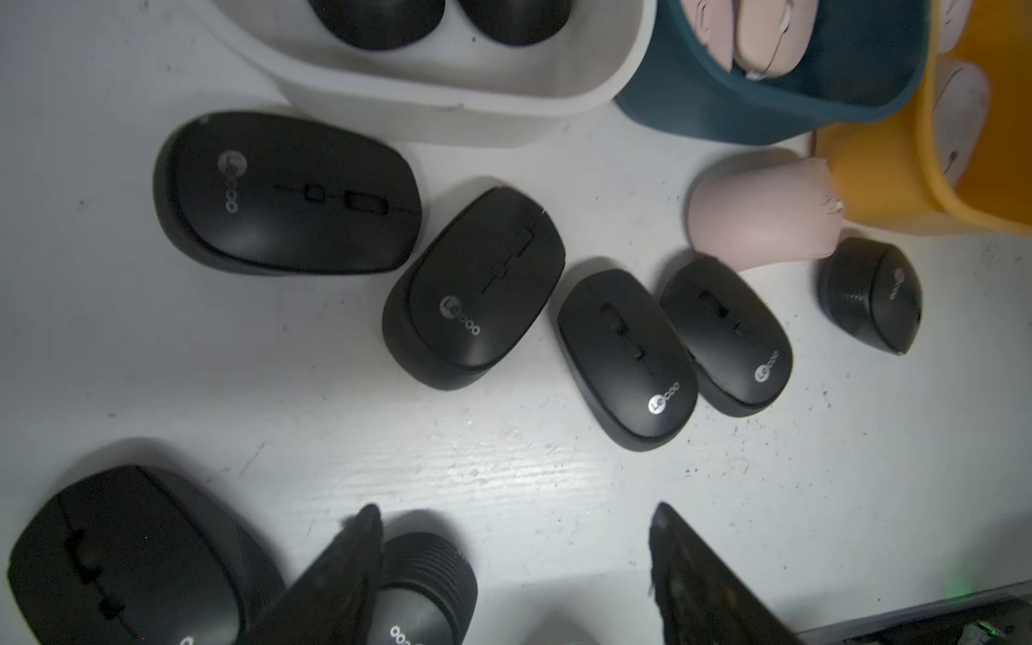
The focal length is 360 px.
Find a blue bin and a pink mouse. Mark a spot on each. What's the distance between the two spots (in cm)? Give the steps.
Blue bin: pixel (854, 79), depth ~ 20.9 cm
Pink mouse: pixel (765, 216), depth ~ 20.1 cm
Difference in the image plane ~ 9.6 cm
Depth difference = 20.9 - 20.1 = 0.8 cm
Distance = sqrt(difference in the image plane**2 + depth difference**2) = sqrt(9.6**2 + 0.8**2) = 9.6 cm
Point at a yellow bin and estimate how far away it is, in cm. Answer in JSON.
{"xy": [897, 193], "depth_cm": 21.2}
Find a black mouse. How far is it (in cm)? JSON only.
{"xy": [281, 193], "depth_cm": 13.5}
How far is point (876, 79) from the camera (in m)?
0.198
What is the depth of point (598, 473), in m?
0.210
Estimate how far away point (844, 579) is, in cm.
27.0
